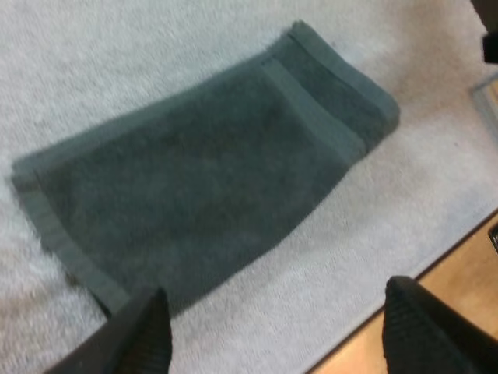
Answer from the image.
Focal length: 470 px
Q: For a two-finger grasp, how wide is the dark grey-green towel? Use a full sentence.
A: Width-wise, the dark grey-green towel comes in at 13.7cm.
